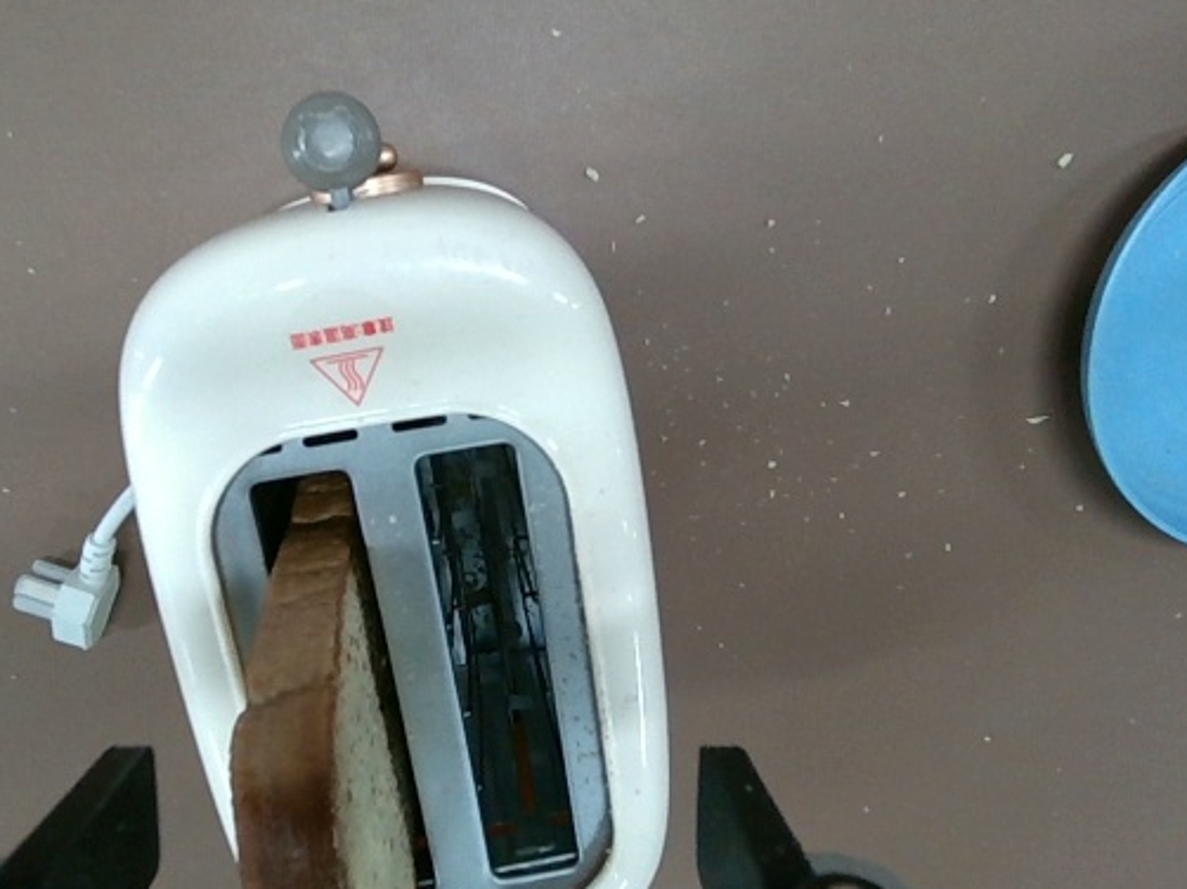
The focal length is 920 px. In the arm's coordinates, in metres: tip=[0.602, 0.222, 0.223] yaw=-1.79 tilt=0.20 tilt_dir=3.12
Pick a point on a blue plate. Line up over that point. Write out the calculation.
Blue plate: at (1159, 339)
Spot straight below the gripper: (435, 580)
Offset right in the image ≈ 0.309 m
Offset up in the image ≈ 0.025 m
Image right, in the arm's axes = (cos(yaw), sin(yaw)) = (cos(-1.79), sin(-1.79)) = (-0.217, -0.976)
Image up, in the arm's axes = (-sin(yaw), cos(yaw)) = (0.976, -0.217)
Move = offset right × image right + offset up × image up = 0.309 × (-0.217, -0.976) + 0.025 × (0.976, -0.217) = (-0.043, -0.307) m
New position = tip + move = (0.602, 0.222) + (-0.043, -0.307) = (0.559, -0.085) m
Distance to move = √((-0.043)² + (-0.307)²) = 0.310 m
Already lined up (within 0.02 m)? 0.310 ≥ 0.02, so no
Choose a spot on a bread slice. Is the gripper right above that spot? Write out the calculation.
Bread slice: at (320, 764)
Spot straight below the gripper: (435, 580)
Offset right in the image ≈ -0.022 m
Offset up in the image ≈ -0.007 m
Image right, in the arm's axes = (cos(yaw), sin(yaw)) = (cos(-1.79), sin(-1.79)) = (-0.217, -0.976)
Image up, in the arm's axes = (-sin(yaw), cos(yaw)) = (0.976, -0.217)
Move = offset right × image right + offset up × image up = -0.022 × (-0.217, -0.976) + (-0.007) × (0.976, -0.217) = (-0.002, 0.023) m
New position = tip + move = (0.602, 0.222) + (-0.002, 0.023) = (0.600, 0.245) m
Distance to move = √((-0.002)² + 0.023²) = 0.023 m
Lined up (within 0.02 m)? 0.023 ≥ 0.02, so no
